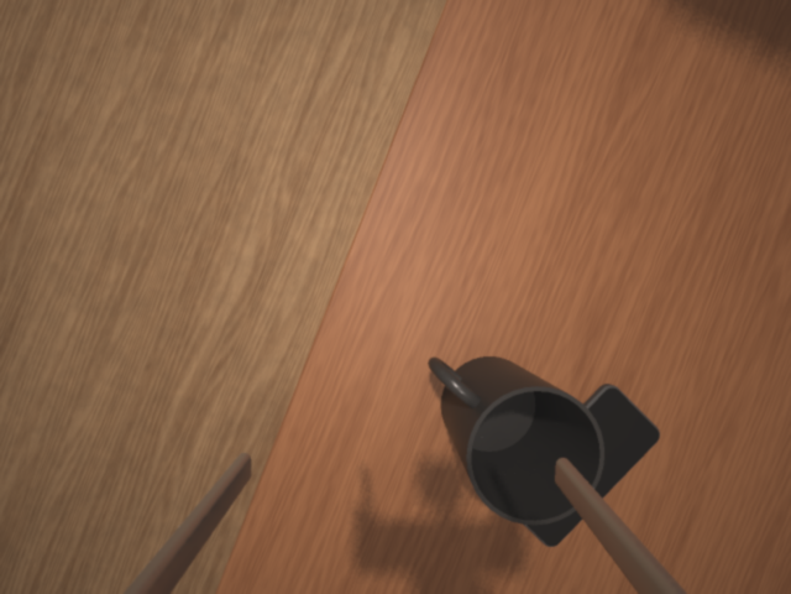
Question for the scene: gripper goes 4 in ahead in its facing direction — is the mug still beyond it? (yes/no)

yes

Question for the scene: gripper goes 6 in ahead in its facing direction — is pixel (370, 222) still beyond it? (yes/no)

yes

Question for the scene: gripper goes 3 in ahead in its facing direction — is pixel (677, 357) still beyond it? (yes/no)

yes

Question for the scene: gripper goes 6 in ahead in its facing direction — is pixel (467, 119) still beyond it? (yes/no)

yes

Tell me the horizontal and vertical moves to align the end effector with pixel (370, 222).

1.0 in to the left, then 4.2 in up

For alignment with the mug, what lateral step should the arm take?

4.3 in to the right

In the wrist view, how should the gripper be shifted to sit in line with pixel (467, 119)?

2.5 in to the right, then 7.8 in up

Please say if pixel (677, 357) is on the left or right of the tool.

right

